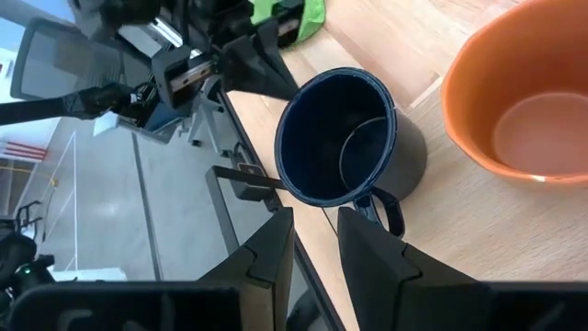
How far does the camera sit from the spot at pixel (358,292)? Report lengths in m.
0.088 m
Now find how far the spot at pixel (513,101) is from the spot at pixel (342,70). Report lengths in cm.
11.9 cm
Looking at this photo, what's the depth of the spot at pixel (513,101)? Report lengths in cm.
20.3 cm
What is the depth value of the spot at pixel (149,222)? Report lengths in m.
2.405 m
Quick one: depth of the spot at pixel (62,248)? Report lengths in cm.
376.2 cm
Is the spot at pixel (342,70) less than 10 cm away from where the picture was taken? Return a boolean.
false
